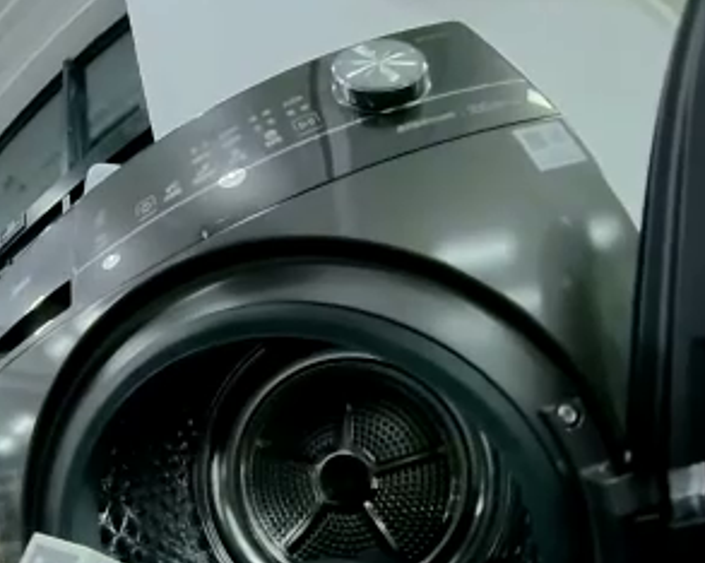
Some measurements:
Q1. Is it point x=287, y=256 or point x=22, y=193 that's closer to the camera?
A1. Point x=287, y=256.

Q2. distance from camera to point x=208, y=559?
A2. 51.2 cm.

Q3. Assess if point x=224, y=164 is at a larger distance from the camera than point x=467, y=270.
A3. Yep.

Q4. How far into the scene is point x=95, y=196, counting from the camera?
A4. 28.8 cm.

Q5. Give an estimate of the distance between point x=224, y=164 and point x=467, y=270.
A5. 17.7 cm.

Q6. Can you tell how far point x=114, y=222 is from the camera?
A6. 26.5 cm.

Q7. Compute the norm of the vector from point x=208, y=559 to point x=22, y=193.
A7. 350.3 cm.

Q8. What's the straight distance from point x=287, y=256 over to point x=114, y=222?
A8. 15.8 cm.

